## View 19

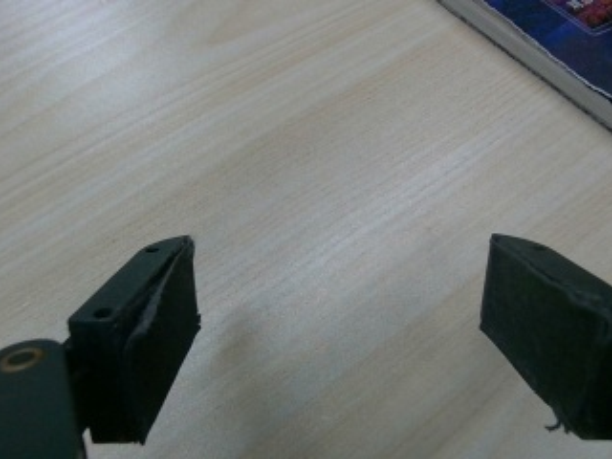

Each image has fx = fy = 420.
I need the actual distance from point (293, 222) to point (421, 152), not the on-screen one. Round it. The direct distance between point (293, 222) and point (421, 152) works out to 5cm.
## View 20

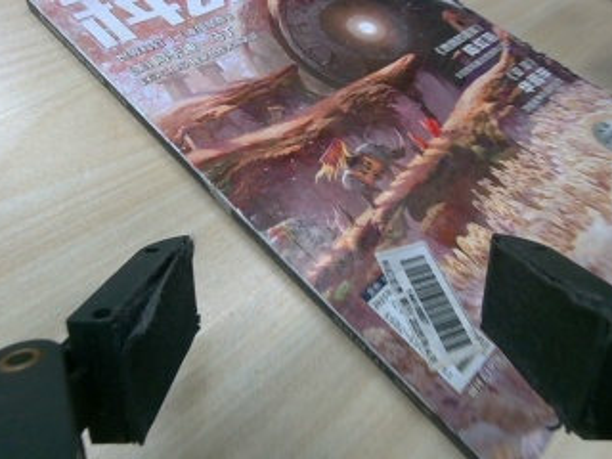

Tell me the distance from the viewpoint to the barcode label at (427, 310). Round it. The barcode label at (427, 310) appears at a camera distance of 13cm.
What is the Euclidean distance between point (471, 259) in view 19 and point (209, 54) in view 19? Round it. The Euclidean distance from point (471, 259) in view 19 to point (209, 54) in view 19 measures 13cm.
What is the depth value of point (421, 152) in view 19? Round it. Seen from the camera, point (421, 152) in view 19 lies at a depth of 14cm.
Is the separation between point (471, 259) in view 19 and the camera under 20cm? yes
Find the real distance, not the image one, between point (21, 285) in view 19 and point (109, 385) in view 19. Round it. The Euclidean distance from point (21, 285) in view 19 to point (109, 385) in view 19 measures 9cm.
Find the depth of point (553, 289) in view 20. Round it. Measured from the camera, point (553, 289) in view 20 is 7cm away.
